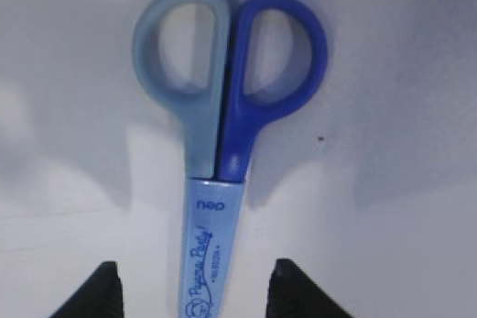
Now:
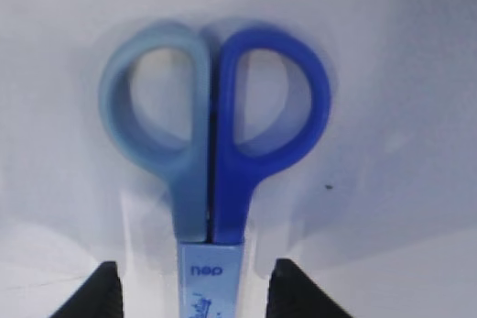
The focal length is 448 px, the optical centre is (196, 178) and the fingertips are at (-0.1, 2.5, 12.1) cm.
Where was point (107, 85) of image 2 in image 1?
[141, 32]
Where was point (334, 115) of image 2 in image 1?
[330, 73]
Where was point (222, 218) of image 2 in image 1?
[227, 158]
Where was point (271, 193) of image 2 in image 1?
[273, 141]
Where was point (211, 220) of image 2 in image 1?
[219, 159]
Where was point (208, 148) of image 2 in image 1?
[221, 94]
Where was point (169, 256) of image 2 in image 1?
[178, 189]
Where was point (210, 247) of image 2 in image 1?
[215, 184]
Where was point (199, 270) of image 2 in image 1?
[204, 205]
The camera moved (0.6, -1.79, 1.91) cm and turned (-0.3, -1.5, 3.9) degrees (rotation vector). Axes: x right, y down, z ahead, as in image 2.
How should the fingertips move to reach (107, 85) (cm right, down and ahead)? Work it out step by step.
Match in image 1: (141, 32)
Lens distortion: small
With the camera's turn undone = (141, 32) rotated by (0.3, 1.5, -3.9) degrees = (143, 34)
Shift in y = 34 - 85 = -51 px
Pixels from centre = 34 - 178 = -144 px
Depth = (focal length · move down - pixels from centre · move ahead) / shift = (448 · (-1.79) - (-144) · 1.91) / (-51) = (-801.92 - (-275.04)) / (-51) = -526.88 / (-51) = 10.3 cm
Right of the camera = (x - centre x) · depth / focal length = (107 - 196) · 10.3 / 448 = -2.0 cm
Down from the camera = (y - centre y) · depth / focal length = (85 - 178) · 10.3 / 448 = -2.1 cm
Offset = (right, down, depth) - fingertips = (-2.0, -2.1, 10.3) - (-0.1, 2.5, 12.1) = (-1.9, -4.6, -1.8) cm
If I closed now, would that point be between the fingertips? no
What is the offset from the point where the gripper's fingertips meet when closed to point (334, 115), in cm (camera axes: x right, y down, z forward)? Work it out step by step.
Match in image 1: (330, 73)
Lens distortion: small
With the camera's turn undone = (330, 73) rotated by (0.3, 1.5, -3.9) degrees = (335, 60)
Shift in y = 60 - 115 = -55 px
Pixels from centre = 60 - 178 = -118 px
Depth = (focal length · move down - pixels from centre · move ahead) / shift = (448 · (-1.79) - (-118) · 1.91) / (-55) = (-801.92 - (-225.38)) / (-55) = -576.54 / (-55) = 10.5 cm
Right of the camera = (x - centre x) · depth / focal length = (334 - 196) · 10.5 / 448 = 3.2 cm
Down from the camera = (y - centre y) · depth / focal length = (115 - 178) · 10.5 / 448 = -1.5 cm
Offset = (right, down, depth) - fingertips = (3.2, -1.5, 10.5) - (-0.1, 2.5, 12.1) = (3.3, -4.0, -1.6) cm
If I closed now, would that point be between the fingertips? no
